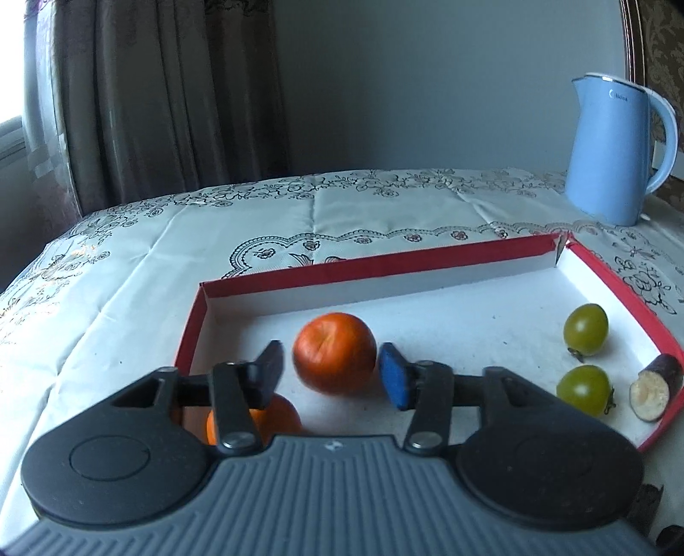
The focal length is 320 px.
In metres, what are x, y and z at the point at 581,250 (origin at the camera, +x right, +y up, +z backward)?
(0.221, 0.018, -0.222)

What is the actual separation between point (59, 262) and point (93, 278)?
137 millimetres

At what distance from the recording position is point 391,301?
0.768 ft

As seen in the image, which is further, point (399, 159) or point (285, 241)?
point (399, 159)

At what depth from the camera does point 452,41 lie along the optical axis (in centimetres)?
81.0

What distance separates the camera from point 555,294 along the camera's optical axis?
0.736ft

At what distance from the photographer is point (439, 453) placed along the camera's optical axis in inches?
2.24

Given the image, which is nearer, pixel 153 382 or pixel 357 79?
pixel 153 382

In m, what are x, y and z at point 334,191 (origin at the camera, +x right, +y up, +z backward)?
(0.000, 0.113, -0.443)

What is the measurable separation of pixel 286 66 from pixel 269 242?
3.346 feet

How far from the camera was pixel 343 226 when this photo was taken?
0.36 m

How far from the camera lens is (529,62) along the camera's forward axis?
74.5 cm

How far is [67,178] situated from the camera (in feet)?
1.56

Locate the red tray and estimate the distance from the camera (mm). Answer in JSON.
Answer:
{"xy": [385, 269], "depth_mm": 232}

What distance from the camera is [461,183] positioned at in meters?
0.47

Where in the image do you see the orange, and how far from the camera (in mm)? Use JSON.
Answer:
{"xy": [334, 351], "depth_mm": 154}

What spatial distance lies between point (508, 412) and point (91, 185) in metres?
0.76

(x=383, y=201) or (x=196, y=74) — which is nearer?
(x=383, y=201)

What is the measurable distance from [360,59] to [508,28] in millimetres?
548
